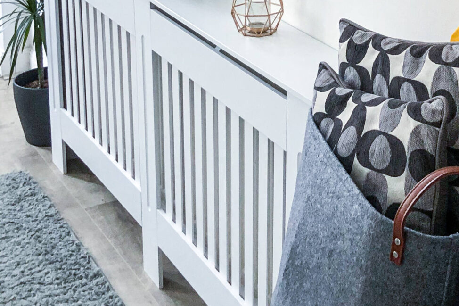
depth reading for the copper geometric candle holder at pixel (257, 2) (m) = 2.72
the black plant pot at pixel (33, 108) measured length (m) = 0.22
d(the white radiator cover at pixel (183, 123), the copper geometric candle holder at pixel (257, 2)) (m) = 0.37
far object the black plant pot at pixel (33, 108) vs the white radiator cover = black plant pot
